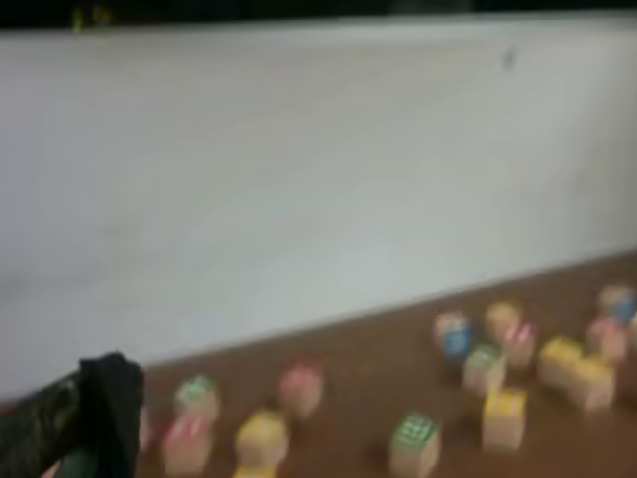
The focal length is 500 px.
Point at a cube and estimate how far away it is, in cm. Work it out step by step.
Position in the image: (503, 433)
Edge pixels: (484, 419), (525, 421)
Apparent size = √((525 − 484)² + (421 − 419)²) = 41 px
True size ≈ 3.4 cm
Distance = focal length × true size / apparent size = 500 × 3.4 / 41 = 41.5 cm
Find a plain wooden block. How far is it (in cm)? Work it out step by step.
Position in the image: (187, 444)
Edge pixels: (163, 444), (211, 444)
Apparent size = 211 − 163 = 48 px
True size ≈ 3.9 cm
Distance = focal length × true size / apparent size = 500 × 3.9 / 48 = 40.6 cm
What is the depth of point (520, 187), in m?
0.78
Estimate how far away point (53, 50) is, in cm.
52.2
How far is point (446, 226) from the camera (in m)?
0.74
